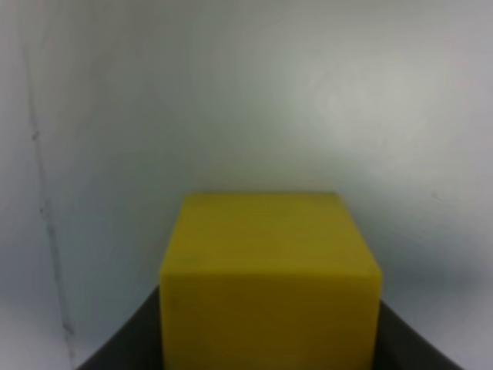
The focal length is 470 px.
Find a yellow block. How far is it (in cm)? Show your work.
Location: (271, 277)
Edges: (160, 282), (380, 282)
Apparent size = 380 - 160 = 220 px
Actual size: about 4.0 cm
Depth = focal length * actual size / apparent size = 470 * 4.0 / 220 = 8.5 cm
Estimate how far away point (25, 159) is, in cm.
11.6
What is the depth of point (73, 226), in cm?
12.2
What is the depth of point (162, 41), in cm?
10.7
